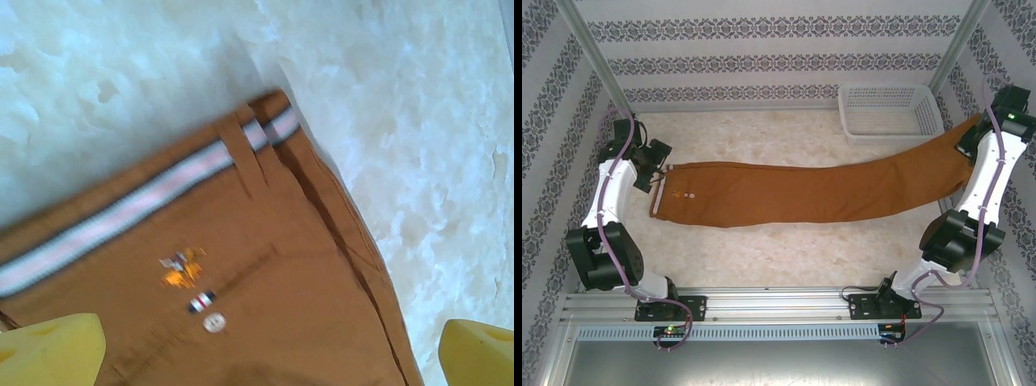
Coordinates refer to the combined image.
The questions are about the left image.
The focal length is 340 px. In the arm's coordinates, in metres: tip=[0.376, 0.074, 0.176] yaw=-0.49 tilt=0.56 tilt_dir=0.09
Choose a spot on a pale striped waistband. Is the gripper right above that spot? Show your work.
Pale striped waistband: pixel (130, 211)
Going straight down, the gripper lands at: (175, 237)
Gap right in the image ≈ -0.026 m
Gap up in the image ≈ 0.018 m
Image right, in the arm's axes = (cos(yaw), sin(yaw)) = (cos(-0.49), sin(-0.49)) = (0.882, -0.471)
Image up, in the arm's axes = (-sin(yaw), cos(yaw)) = (0.471, 0.882)
Move = gap right × image right + gap up × image up = -0.026 × (0.882, -0.471) + 0.018 × (0.471, 0.882) = (-0.014, 0.028) m
Target = tip + move = (0.376, 0.074) + (-0.014, 0.028) = (0.362, 0.102) m
Length of the move = √((-0.014)² + 0.028²) = 0.031 m
Lined up (within 0.02 m)? 0.031 ≥ 0.02, so no
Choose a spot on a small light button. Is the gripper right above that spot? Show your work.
Small light button: pixel (213, 323)
Going straight down, the gripper lands at: (175, 237)
Gap right in the image ≈ 0.026 m
Gap up in the image ≈ -0.069 m
Image right, in the arm's axes = (cos(yaw), sin(yaw)) = (cos(-0.49), sin(-0.49)) = (0.882, -0.471)
Image up, in the arm's axes = (-sin(yaw), cos(yaw)) = (0.471, 0.882)
Move = gap right × image right + gap up × image up = 0.026 × (0.882, -0.471) + (-0.069) × (0.471, 0.882) = (-0.010, -0.073) m
Target = tip + move = (0.376, 0.074) + (-0.010, -0.073) = (0.366, 0.001) m
Length of the move = √((-0.010)² + (-0.073)²) = 0.074 m
Lined up (within 0.02 m)? 0.074 ≥ 0.02, so no
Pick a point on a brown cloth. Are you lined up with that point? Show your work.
Brown cloth: pixel (284, 301)
Going straight down, the gripper lands at: (175, 237)
Gap right in the image ≈ 0.082 m
Gap up in the image ≈ -0.062 m
Image right, in the arm's axes = (cos(yaw), sin(yaw)) = (cos(-0.49), sin(-0.49)) = (0.882, -0.471)
Image up, in the arm's axes = (-sin(yaw), cos(yaw)) = (0.471, 0.882)
Move = gap right × image right + gap up × image up = 0.082 × (0.882, -0.471) + (-0.062) × (0.471, 0.882) = (0.043, -0.093) m
Target = tip + move = (0.376, 0.074) + (0.043, -0.093) = (0.419, -0.019) m
Length of the move = √(0.043² + (-0.093)²) = 0.102 m
Lined up (within 0.02 m)? 0.102 ≥ 0.02, so no
